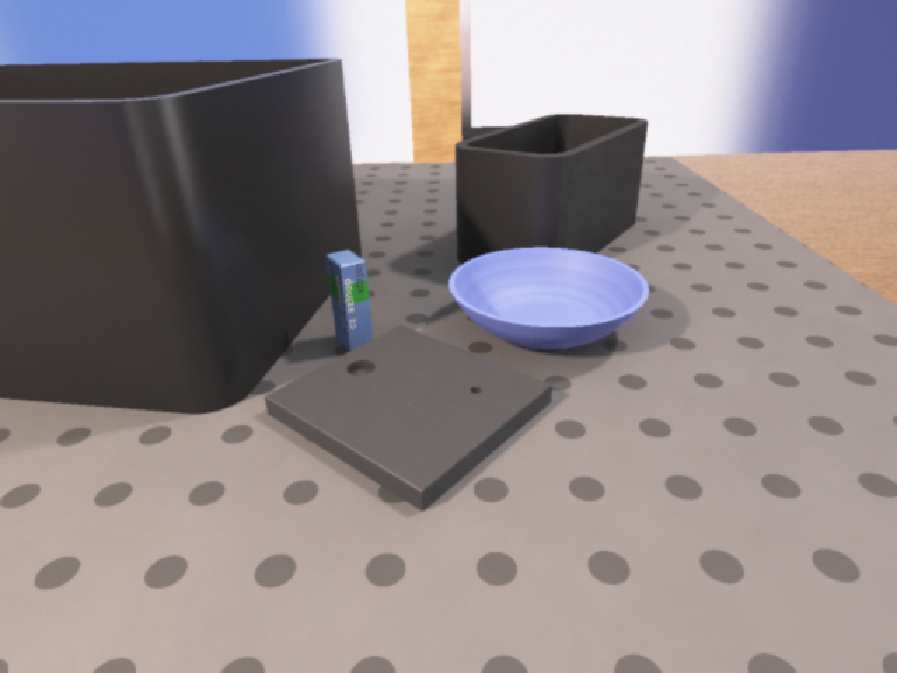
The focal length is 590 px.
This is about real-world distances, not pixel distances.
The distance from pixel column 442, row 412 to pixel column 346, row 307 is 9.5 centimetres.
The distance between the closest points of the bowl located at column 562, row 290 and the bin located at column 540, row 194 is 1.1 centimetres.
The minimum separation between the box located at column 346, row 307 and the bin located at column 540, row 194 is 12.6 centimetres.
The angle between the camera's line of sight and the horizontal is 29°.
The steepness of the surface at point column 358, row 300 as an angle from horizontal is 90°.
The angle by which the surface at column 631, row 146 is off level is 90°.
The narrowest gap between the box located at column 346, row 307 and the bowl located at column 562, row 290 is 4.7 centimetres.
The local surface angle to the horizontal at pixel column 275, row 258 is 90°.
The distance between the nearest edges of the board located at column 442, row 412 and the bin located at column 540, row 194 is 12.0 centimetres.
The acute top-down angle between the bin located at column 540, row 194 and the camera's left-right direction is 55°.
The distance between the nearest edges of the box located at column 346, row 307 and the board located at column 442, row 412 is 0.8 centimetres.
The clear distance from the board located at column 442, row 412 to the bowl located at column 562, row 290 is 1.7 centimetres.
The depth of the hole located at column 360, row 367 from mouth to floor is 0.5 centimetres.
